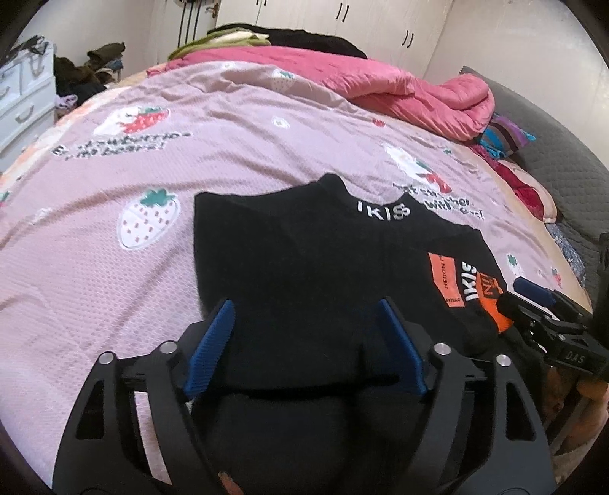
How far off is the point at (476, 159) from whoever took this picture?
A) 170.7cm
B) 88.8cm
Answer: B
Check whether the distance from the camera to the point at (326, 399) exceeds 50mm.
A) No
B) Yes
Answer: B
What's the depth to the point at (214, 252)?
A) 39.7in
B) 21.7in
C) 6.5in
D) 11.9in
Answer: C
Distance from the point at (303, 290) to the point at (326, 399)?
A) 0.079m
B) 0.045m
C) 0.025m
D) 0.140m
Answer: A
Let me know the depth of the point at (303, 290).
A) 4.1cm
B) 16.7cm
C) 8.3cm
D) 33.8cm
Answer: B
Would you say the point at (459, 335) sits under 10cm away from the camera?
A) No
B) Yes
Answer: A
